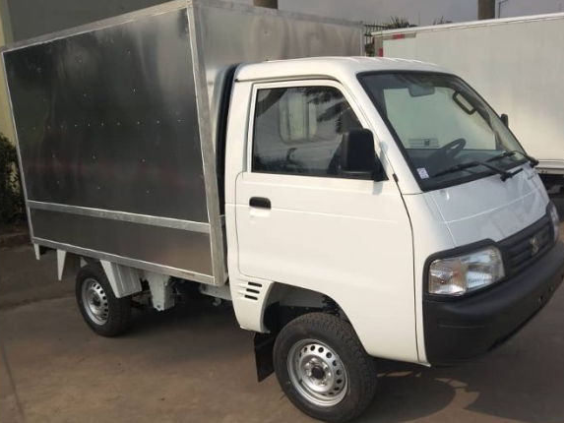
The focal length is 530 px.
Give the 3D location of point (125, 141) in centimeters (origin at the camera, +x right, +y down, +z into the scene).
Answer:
(-124, -56, 419)

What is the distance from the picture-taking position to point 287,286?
3.69m

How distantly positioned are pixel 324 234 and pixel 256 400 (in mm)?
1453

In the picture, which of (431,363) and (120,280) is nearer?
(431,363)

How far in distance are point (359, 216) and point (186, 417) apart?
1909mm

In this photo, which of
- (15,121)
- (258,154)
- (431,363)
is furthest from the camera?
(15,121)

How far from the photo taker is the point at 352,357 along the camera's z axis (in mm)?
3247

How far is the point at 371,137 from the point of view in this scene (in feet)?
9.45

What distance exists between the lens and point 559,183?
8.69 metres

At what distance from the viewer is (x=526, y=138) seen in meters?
8.64

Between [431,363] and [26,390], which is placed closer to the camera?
[431,363]

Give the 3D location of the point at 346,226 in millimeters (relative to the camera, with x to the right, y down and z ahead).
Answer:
(382, 90, 3105)

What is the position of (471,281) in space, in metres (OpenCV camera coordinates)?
(1.05, 0.39, 2.92)

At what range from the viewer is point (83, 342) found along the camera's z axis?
5.11m

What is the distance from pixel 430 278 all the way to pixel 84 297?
372cm

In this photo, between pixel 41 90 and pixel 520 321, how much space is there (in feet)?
14.4

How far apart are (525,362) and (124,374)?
10.6ft

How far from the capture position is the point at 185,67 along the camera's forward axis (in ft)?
11.7

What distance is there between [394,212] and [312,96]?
0.94 metres

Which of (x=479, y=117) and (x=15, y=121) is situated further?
(x=15, y=121)

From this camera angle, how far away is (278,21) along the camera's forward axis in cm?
401

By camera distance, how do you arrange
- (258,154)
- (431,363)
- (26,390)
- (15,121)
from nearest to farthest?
(431,363) → (258,154) → (26,390) → (15,121)

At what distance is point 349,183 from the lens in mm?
3097
